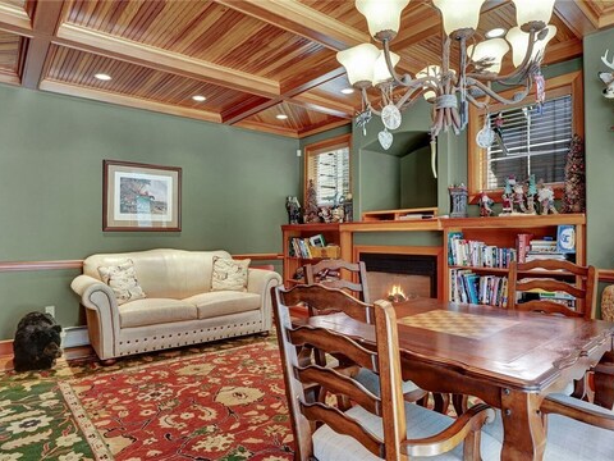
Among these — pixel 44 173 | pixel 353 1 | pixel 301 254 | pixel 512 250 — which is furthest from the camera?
pixel 301 254

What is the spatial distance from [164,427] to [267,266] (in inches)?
117

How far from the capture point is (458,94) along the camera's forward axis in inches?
73.7

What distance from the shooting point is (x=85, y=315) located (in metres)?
4.29

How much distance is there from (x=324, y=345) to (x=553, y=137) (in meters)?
2.97

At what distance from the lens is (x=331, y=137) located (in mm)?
5385

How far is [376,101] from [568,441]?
12.2 ft

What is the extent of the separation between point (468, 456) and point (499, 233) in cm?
269

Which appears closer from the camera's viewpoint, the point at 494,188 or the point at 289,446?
the point at 289,446

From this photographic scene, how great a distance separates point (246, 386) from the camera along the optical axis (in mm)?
3031

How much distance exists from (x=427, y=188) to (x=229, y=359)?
2888 mm

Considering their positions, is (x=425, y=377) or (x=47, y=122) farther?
(x=47, y=122)

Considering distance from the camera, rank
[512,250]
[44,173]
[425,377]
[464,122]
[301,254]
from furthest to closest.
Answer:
[301,254] > [44,173] > [512,250] > [464,122] > [425,377]

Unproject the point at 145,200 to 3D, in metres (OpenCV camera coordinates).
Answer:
(-1.81, -0.34, 4.70)

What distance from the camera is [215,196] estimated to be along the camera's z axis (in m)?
5.23

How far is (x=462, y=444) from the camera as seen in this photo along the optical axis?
1.27 meters

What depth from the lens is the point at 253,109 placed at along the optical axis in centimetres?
453

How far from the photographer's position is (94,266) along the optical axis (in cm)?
409

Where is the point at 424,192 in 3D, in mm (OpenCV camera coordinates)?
(1398, -450, 4825)

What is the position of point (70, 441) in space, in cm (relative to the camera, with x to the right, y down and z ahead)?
(-127, 113, 227)

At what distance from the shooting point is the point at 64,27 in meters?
2.89

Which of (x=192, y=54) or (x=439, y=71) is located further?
(x=192, y=54)

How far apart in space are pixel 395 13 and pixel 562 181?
2229 millimetres
